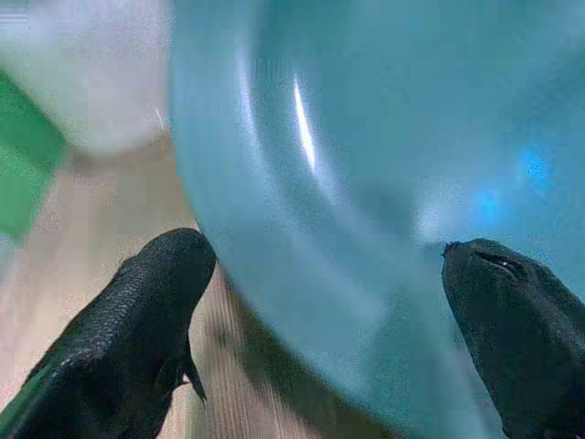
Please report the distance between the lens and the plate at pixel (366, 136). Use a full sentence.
From where the picture was taken, the plate at pixel (366, 136) is about 12.4 cm away.
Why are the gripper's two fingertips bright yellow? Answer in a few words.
They aren't yellow; they're black.
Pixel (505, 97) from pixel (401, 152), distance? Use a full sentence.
A straight line from pixel (505, 97) to pixel (401, 152) would be 3.3 cm long.
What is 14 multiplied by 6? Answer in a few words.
It is 84.
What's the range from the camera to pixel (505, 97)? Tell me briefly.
The picture puts pixel (505, 97) at a depth of 11.1 cm.
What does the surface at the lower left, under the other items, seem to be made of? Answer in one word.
Wood
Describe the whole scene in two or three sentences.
A close-up view shows a large, shiny teal dish resting on a light brown surface, with two black gripper fingertips reaching in from the bottom. A blurry whitish object and a bright green patch are at the upper left.
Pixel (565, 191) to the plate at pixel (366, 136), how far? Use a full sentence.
The distance separating pixel (565, 191) and the plate at pixel (366, 136) is roughly 6.0 cm.
